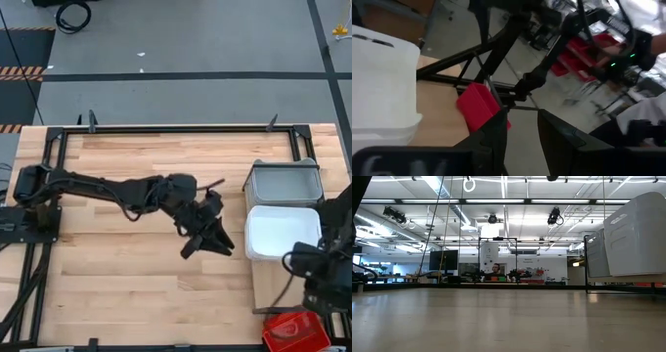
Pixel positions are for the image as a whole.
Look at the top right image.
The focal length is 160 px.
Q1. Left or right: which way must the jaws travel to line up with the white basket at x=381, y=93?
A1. left

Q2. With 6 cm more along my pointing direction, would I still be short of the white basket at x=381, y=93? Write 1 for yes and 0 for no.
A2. 1

